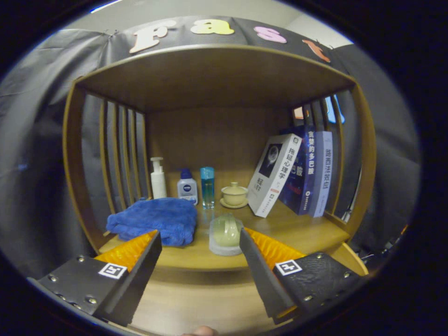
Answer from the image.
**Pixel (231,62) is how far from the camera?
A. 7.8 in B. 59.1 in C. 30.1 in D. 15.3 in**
A

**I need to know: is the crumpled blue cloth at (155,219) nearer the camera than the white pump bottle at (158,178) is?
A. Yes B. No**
A

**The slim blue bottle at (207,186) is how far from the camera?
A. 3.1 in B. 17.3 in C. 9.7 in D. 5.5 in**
B

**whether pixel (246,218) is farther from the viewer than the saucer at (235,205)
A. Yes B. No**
B

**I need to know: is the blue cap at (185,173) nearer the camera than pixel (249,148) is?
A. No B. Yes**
B

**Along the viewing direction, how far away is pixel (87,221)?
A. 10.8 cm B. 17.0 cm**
B

